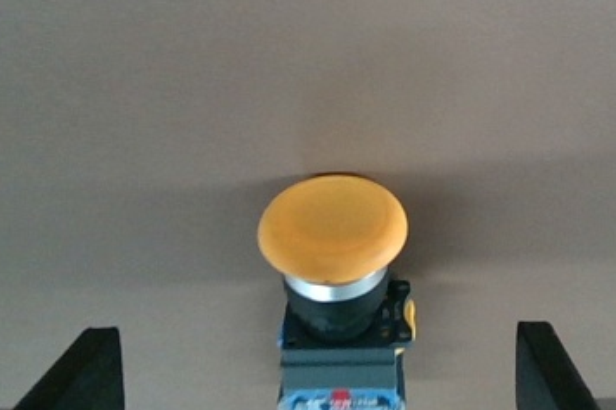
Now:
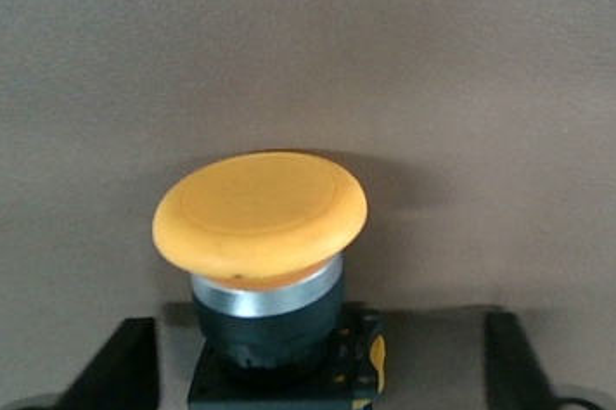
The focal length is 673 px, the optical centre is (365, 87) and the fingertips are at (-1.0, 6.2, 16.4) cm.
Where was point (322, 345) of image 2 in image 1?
[374, 314]
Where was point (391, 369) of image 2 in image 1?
[416, 317]
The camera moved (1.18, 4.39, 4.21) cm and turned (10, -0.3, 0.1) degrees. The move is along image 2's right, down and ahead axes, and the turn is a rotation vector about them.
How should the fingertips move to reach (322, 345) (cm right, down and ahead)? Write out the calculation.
Match in image 1: (374, 314)
Lens distortion: small
With the camera's turn undone = (374, 314) rotated by (-10, 0.3, -0.1) degrees = (379, 455)
Parallax in y = 455 - 345 = 110 px
Pixels from centre = 455 - 87 = 368 px
Depth = (focal length * move down - pixels from centre * move ahead) / parallax = (673 * 4.39 - 368 * 4.21) / 110 = (2954.47 - 1549.28) / 110 = 1405.19 / 110 = 12.8 cm
Right of the camera = (x - centre x) * depth / focal length = (322 - 365) * 12.8 / 673 = -0.8 cm
Down from the camera = (y - centre y) * depth / focal length = (345 - 87) * 12.8 / 673 = 4.9 cm
From the fingertips = (right, down, depth) - fingertips = (-0.8, 4.9, 12.8) - (-1.0, 6.2, 16.4) = (0.2, -1.3, -3.6) cm
Between the fingers? maybe
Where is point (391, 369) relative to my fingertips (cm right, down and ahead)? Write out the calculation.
Match in image 1: (416, 317)
Lens distortion: small
With the camera's turn undone = (416, 317) rotated by (-10, 0.3, -0.1) degrees = (424, 458)
Parallax in y = 458 - 369 = 89 px
Pixels from centre = 458 - 87 = 371 px
Depth = (focal length * move down - pixels from centre * move ahead) / parallax = (673 * 4.39 - 371 * 4.21) / 89 = (2954.47 - 1561.91) / 89 = 1392.56 / 89 = 15.6 cm
Right of the camera = (x - centre x) * depth / focal length = (391 - 365) * 15.6 / 673 = 0.6 cm
Down from the camera = (y - centre y) * depth / focal length = (369 - 87) * 15.6 / 673 = 6.5 cm
From the fingertips = (right, down, depth) - fingertips = (0.6, 6.5, 15.6) - (-1.0, 6.2, 16.4) = (1.6, 0.3, -0.8) cm
Between the fingers? yes
